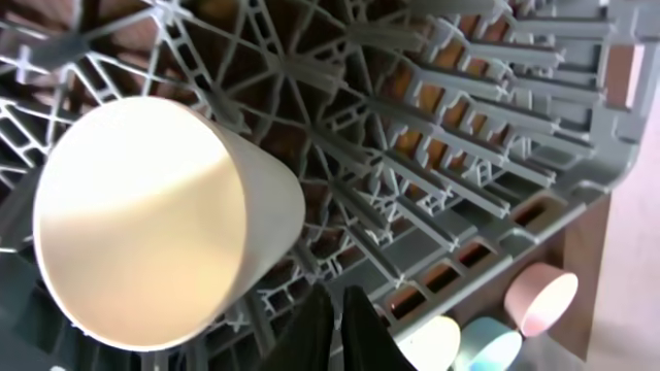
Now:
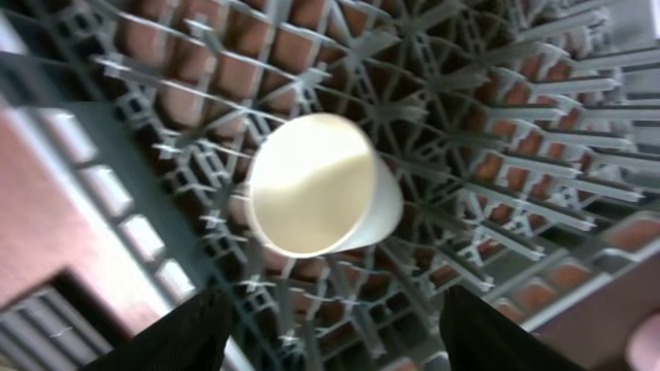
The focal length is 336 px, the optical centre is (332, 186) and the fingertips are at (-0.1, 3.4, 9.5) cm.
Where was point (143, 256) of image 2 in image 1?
out of view
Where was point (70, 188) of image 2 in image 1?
out of view
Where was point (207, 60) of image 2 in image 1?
out of view
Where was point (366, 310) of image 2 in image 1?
[265, 299]
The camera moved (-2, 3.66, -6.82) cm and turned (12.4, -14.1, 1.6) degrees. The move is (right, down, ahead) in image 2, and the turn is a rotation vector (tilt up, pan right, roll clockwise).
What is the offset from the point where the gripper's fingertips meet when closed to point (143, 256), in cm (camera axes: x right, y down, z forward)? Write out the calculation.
Same point in image 1: out of view, so can't triangulate
Depth by eye ≈ 22.9 cm
Right of the camera = (x - centre x) * depth / focal length = (143 - 332) * 22.9 / 336 = -12.9 cm
Down from the camera = (y - centre y) * depth / focal length = (256 - 186) * 22.9 / 336 = 4.8 cm
From the fingertips = (right, down, depth) - fingertips = (-12.9, 4.8, 22.9) - (-0.1, 3.4, 9.5) = (-12.8, 1.4, 13.4) cm
Between the fingers? no
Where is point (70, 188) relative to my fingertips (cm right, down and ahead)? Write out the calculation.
Same point in image 1: out of view, so can't triangulate
Depth by eye ≈ 19.9 cm
Right of the camera ≈ -15.7 cm
Down from the camera ≈ 0.1 cm
From the fingertips = (right, down, depth) - fingertips = (-15.7, 0.1, 19.9) - (-0.1, 3.4, 9.5) = (-15.6, -3.3, 10.4) cm
Between the fingers? no
